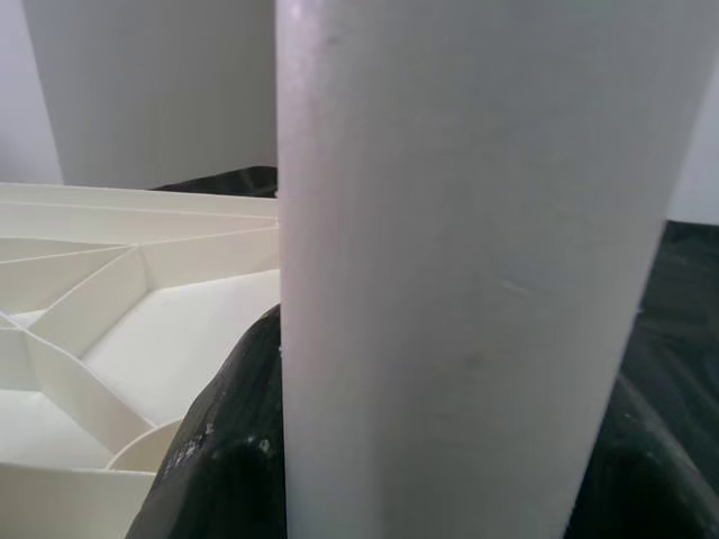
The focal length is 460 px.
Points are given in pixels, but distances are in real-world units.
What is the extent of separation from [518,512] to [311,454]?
0.088 ft

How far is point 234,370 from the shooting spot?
0.067 meters

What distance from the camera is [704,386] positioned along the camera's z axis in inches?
11.25

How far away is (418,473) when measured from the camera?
55mm

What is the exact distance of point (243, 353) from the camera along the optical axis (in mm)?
70

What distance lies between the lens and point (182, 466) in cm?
5.7

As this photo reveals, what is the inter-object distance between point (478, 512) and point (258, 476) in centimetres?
2.8

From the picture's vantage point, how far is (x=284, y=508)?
0.201 feet

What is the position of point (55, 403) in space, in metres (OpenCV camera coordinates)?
(-0.134, 0.061, 0.199)

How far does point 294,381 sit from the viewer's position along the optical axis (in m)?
0.058

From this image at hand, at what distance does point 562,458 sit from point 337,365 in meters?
0.031

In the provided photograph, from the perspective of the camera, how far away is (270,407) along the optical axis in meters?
0.061

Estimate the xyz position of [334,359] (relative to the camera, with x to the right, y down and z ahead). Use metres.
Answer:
(-0.003, 0.011, 0.054)

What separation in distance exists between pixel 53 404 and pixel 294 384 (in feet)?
0.640

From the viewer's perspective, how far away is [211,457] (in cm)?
5.6

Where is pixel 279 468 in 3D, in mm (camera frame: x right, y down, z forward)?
(-10, 27, 59)
